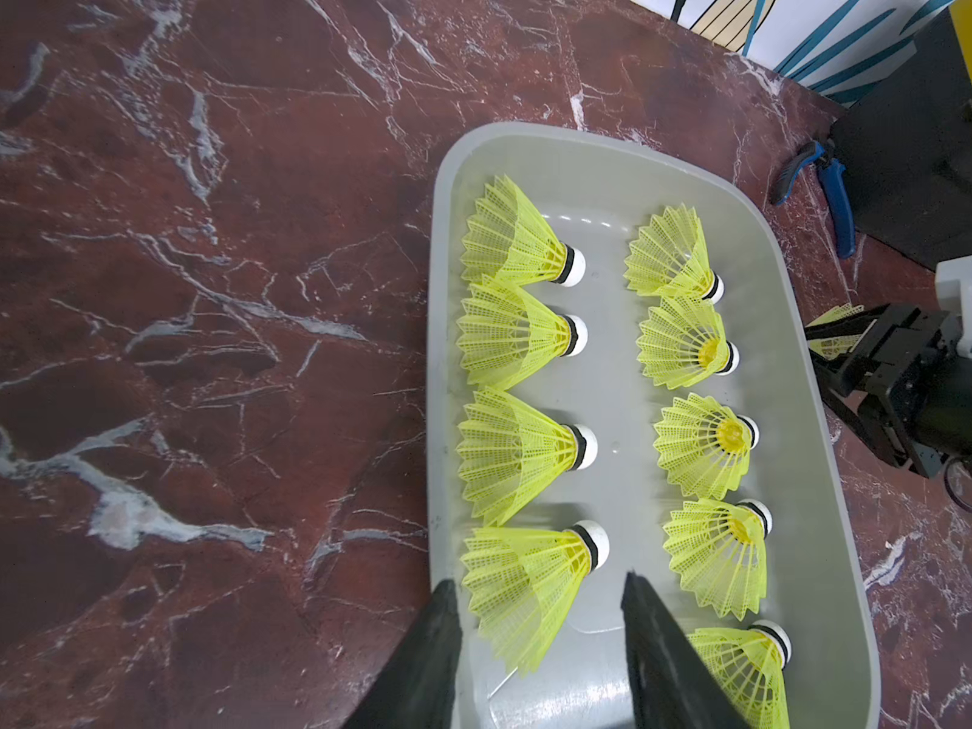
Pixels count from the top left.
Suppose a hand passes sideways just in front of the lens, blocking the neon yellow-green plastic shuttlecock near [714, 545] later than the pinched shuttlecock near [528, 568]. From which side, left or right, did it enter? Answer: Left.
After the pinched shuttlecock near [528, 568] and the neon yellow-green plastic shuttlecock near [714, 545] trade places, the neon yellow-green plastic shuttlecock near [714, 545] ends up on which side of where it started in the image, left or right? Answer: Left.
If the pinched shuttlecock near [528, 568] were moved to exactly where the neon yellow-green plastic shuttlecock near [714, 545] is, would it look smaller in the photo? Answer: Yes.
Were both items moved onto the same ray from the camera without changing their distances, which would be the occluder, the neon yellow-green plastic shuttlecock near [714, 545] or the pinched shuttlecock near [528, 568]? Answer: The pinched shuttlecock.
